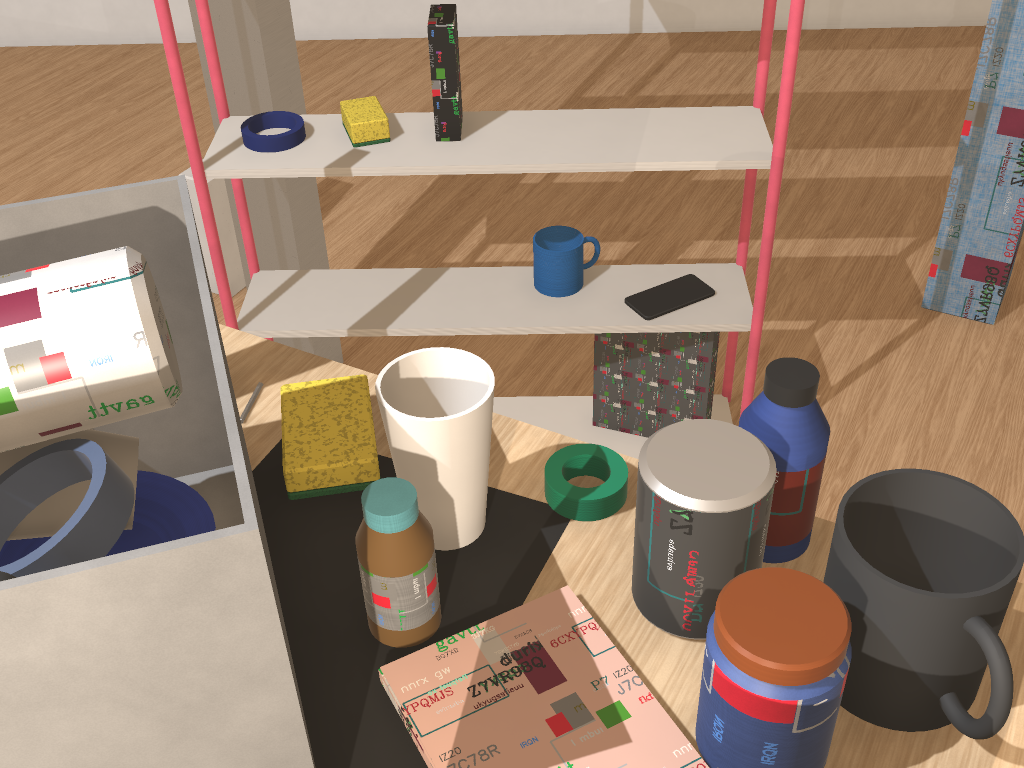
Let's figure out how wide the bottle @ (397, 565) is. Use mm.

42 millimeters

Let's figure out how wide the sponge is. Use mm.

62 millimeters

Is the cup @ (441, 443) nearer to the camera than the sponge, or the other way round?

the cup

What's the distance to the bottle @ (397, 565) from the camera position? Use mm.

623 millimeters

